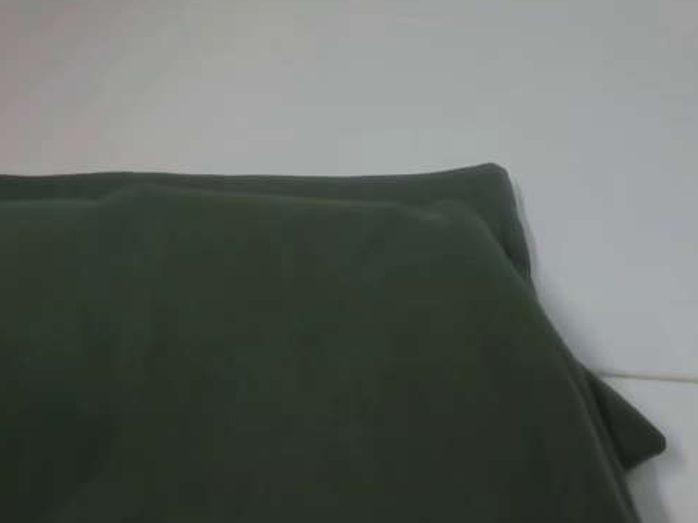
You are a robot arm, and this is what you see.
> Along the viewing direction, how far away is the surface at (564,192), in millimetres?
369 millimetres
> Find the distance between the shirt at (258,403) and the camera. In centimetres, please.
26.0 centimetres
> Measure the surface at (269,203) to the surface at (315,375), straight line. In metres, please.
0.080 metres
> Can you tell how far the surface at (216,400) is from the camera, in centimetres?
26.3 centimetres
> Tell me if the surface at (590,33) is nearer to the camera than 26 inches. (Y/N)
Y
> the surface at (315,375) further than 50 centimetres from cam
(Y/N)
N
